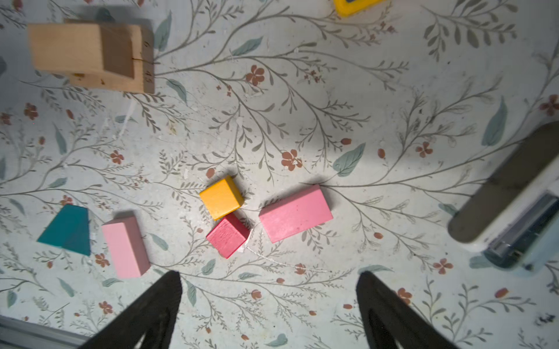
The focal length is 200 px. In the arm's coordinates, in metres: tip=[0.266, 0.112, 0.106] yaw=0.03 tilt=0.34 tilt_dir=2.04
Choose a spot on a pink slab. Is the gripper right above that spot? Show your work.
Pink slab: at (295, 213)
Spot straight below the gripper: (281, 214)
Error right in the image ≈ 0.013 m
Error up in the image ≈ 0.002 m
Image right, in the arm's axes = (cos(yaw), sin(yaw)) = (cos(0.03), sin(0.03)) = (1.000, 0.030)
Image up, in the arm's axes = (-sin(yaw), cos(yaw)) = (-0.030, 1.000)
Move = error right · image right + error up · image up = 0.013 · (1.000, 0.030) + 0.002 · (-0.030, 1.000) = (0.013, 0.002) m
Goal = tip + move = (0.266, 0.112) + (0.013, 0.002) = (0.279, 0.114) m
Distance to move = √(0.013² + 0.002²) = 0.013 m
Lined up (within 0.02 m)? 0.013 < 0.02, so yes
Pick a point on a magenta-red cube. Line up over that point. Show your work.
Magenta-red cube: at (228, 236)
Spot straight below the gripper: (281, 214)
Error right in the image ≈ -0.051 m
Error up in the image ≈ -0.022 m
Image right, in the arm's axes = (cos(yaw), sin(yaw)) = (cos(0.03), sin(0.03)) = (1.000, 0.030)
Image up, in the arm's axes = (-sin(yaw), cos(yaw)) = (-0.030, 1.000)
Move = error right · image right + error up · image up = -0.051 · (1.000, 0.030) + (-0.022) · (-0.030, 1.000) = (-0.050, -0.024) m
Goal = tip + move = (0.266, 0.112) + (-0.050, -0.024) = (0.216, 0.088) m
Distance to move = √((-0.050)² + (-0.024)²) = 0.055 m
Already lined up (within 0.02 m)? 0.055 ≥ 0.02, so no
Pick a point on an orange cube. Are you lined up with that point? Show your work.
Orange cube: at (221, 198)
Spot straight below the gripper: (281, 214)
Error right in the image ≈ -0.055 m
Error up in the image ≈ 0.013 m
Image right, in the arm's axes = (cos(yaw), sin(yaw)) = (cos(0.03), sin(0.03)) = (1.000, 0.030)
Image up, in the arm's axes = (-sin(yaw), cos(yaw)) = (-0.030, 1.000)
Move = error right · image right + error up · image up = -0.055 · (1.000, 0.030) + 0.013 · (-0.030, 1.000) = (-0.055, 0.011) m
Goal = tip + move = (0.266, 0.112) + (-0.055, 0.011) = (0.211, 0.123) m
Distance to move = √((-0.055)² + 0.011²) = 0.056 m
Lined up (within 0.02 m)? 0.056 ≥ 0.02, so no
